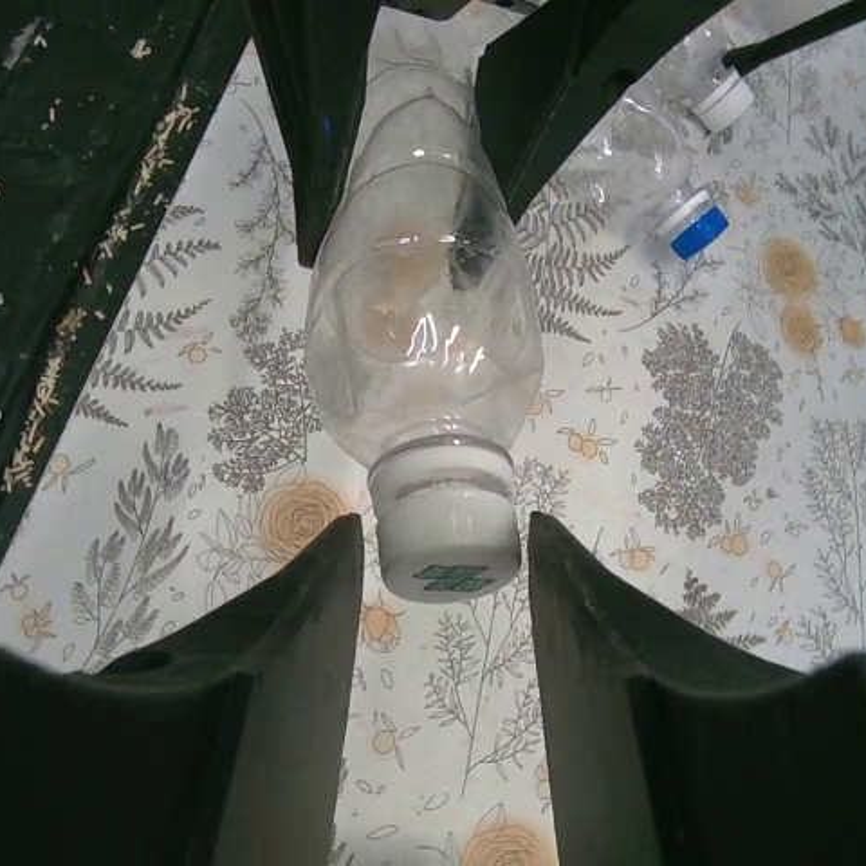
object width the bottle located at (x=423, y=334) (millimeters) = 55
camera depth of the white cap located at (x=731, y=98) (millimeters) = 415
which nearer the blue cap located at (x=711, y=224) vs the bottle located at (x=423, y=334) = bottle
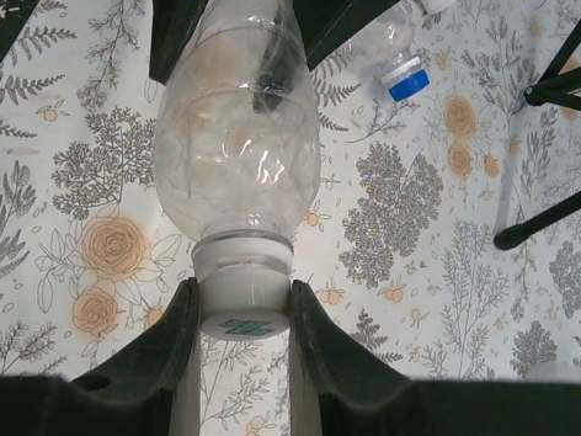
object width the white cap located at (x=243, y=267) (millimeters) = 27
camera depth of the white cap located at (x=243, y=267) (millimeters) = 142
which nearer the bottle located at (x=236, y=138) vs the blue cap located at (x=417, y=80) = bottle
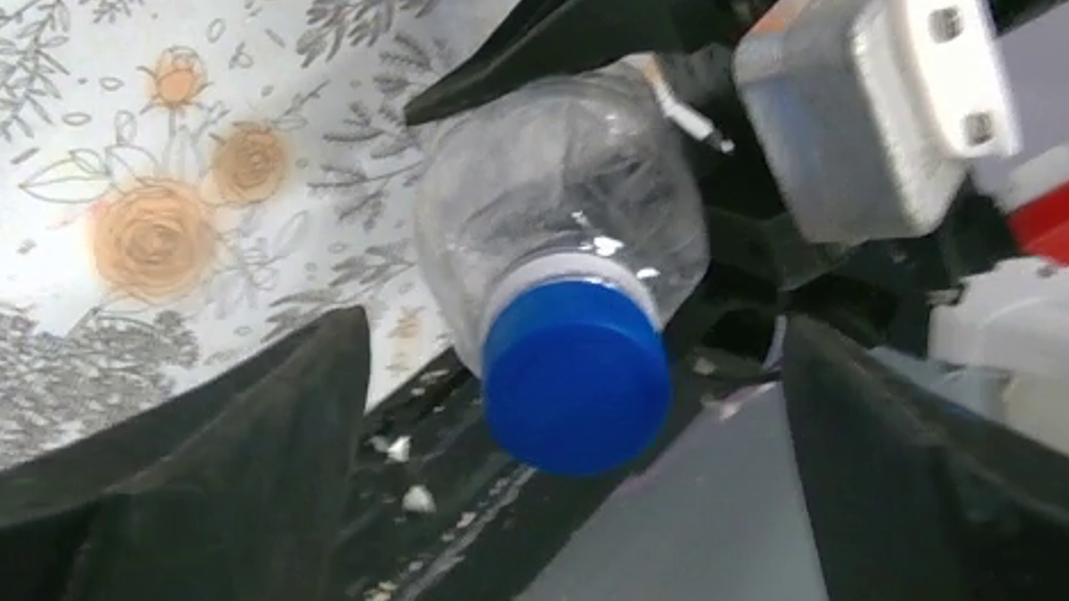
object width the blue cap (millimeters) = 29
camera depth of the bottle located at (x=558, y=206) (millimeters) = 173
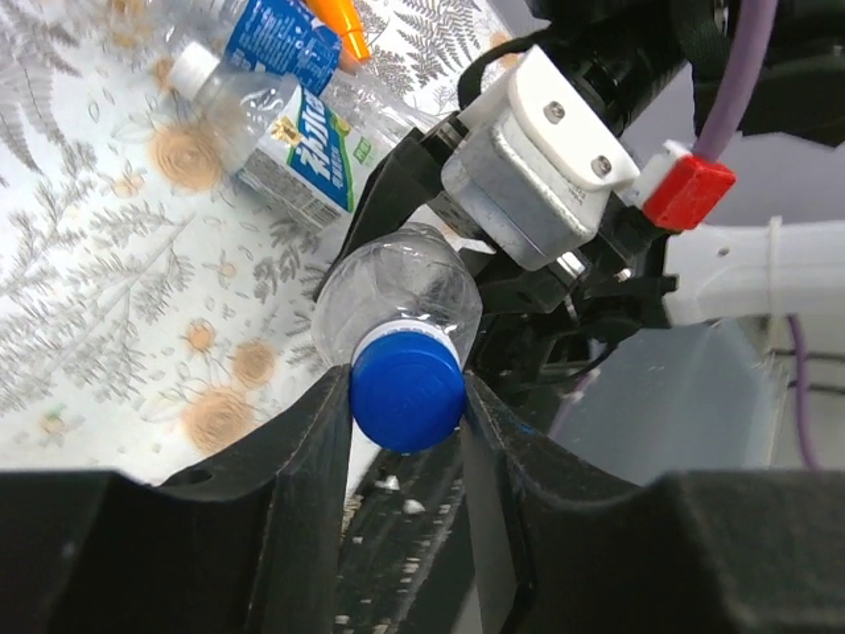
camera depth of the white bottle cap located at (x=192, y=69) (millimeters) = 300
